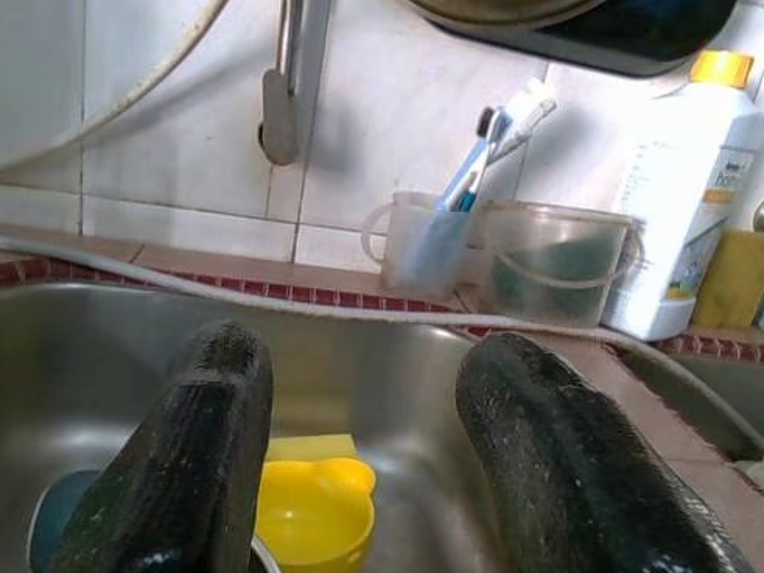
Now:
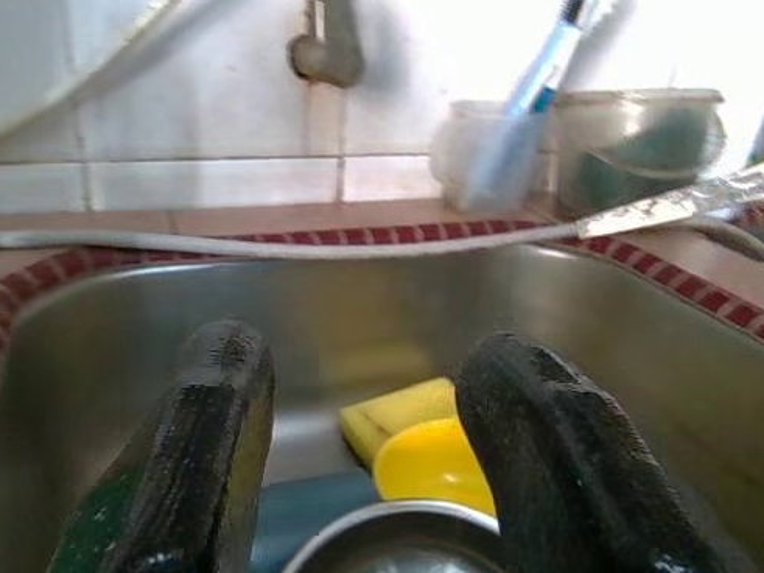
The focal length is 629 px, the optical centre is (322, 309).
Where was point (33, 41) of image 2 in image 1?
[55, 97]
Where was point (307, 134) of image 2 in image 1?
[268, 201]
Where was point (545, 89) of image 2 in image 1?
[465, 191]
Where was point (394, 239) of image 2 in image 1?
[314, 299]
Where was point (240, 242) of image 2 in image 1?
[177, 277]
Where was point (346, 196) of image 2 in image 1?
[297, 259]
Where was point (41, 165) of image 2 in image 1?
[46, 191]
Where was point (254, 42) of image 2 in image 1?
[230, 120]
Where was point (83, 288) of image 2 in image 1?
[36, 289]
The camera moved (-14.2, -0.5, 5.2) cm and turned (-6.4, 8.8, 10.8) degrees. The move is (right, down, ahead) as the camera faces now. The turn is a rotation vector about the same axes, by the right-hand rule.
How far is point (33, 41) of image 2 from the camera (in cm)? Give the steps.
In image 1: (55, 97)
Lens distortion: small
Corrected for the turn = (55, 97) rotated by (6.4, -8.8, -10.8) degrees = (-131, 64)
Disparity in x = -131 - 33 = -164 px
Pixels from centre = -131 - 322 = -453 px
Depth = (focal length * move right - pixels from centre * move ahead) / disparity = (629 * (-14.2) - (-453) * 5.2) / (-164) = (-8931.8 - (-2355.6)) / (-164) = -6576.2 / (-164) = 40.1 cm
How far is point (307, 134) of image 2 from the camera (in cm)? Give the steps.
In image 1: (268, 201)
Lens distortion: small
Corrected for the turn = (268, 201) rotated by (6.4, -8.8, -10.8) degrees = (139, 145)
Disparity in x = 139 - 307 = -168 px
Pixels from centre = 139 - 322 = -183 px
Depth = (focal length * move right - pixels from centre * move ahead) / disparity = (629 * (-14.2) - (-183) * 5.2) / (-168) = (-8931.8 - (-951.6)) / (-168) = -7980.2 / (-168) = 47.5 cm
